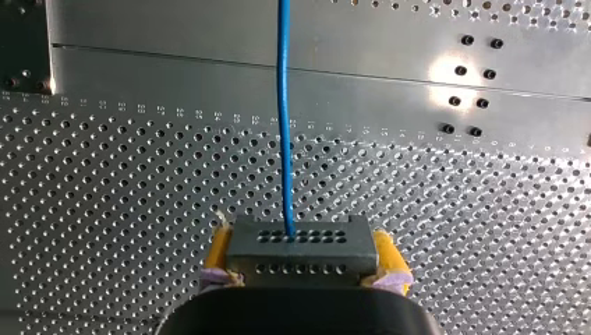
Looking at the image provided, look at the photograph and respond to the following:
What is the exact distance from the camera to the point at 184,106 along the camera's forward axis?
17.41 inches

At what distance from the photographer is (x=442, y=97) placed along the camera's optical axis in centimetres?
44.1

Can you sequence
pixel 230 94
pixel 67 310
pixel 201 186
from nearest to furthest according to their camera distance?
1. pixel 230 94
2. pixel 201 186
3. pixel 67 310

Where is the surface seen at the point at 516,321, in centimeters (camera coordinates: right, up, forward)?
(27.4, -17.8, 52.8)

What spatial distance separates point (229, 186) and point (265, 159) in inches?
2.02

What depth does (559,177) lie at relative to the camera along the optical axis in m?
0.470

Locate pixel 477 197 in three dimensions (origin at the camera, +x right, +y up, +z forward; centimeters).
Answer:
(20.4, -2.1, 47.7)

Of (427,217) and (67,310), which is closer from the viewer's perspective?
(427,217)

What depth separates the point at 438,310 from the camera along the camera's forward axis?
0.522m

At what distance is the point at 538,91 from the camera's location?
0.440 metres

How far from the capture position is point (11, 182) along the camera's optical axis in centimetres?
46.6

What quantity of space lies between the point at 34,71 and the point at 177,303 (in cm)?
30.1

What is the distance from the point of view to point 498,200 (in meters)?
0.479

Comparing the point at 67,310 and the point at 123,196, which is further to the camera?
the point at 67,310

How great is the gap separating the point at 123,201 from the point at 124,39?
0.575ft

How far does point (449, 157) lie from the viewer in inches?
18.16

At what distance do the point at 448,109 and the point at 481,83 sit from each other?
1.64 inches

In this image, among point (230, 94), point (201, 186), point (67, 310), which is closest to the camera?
point (230, 94)

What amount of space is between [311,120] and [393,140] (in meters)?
0.092

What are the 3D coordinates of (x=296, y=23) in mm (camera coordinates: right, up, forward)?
(-1, 155, 417)

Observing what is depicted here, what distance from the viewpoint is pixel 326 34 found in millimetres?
421

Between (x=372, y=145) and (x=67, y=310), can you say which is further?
(x=67, y=310)

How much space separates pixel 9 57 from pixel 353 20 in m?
0.348
